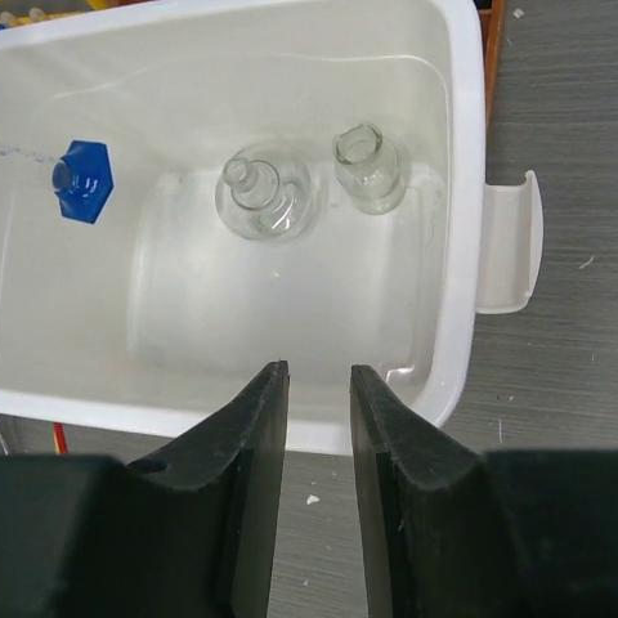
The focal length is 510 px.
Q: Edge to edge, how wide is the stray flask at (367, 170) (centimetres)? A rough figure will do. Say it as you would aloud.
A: Four centimetres
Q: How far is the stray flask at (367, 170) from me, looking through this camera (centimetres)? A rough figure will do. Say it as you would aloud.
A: Thirty-four centimetres
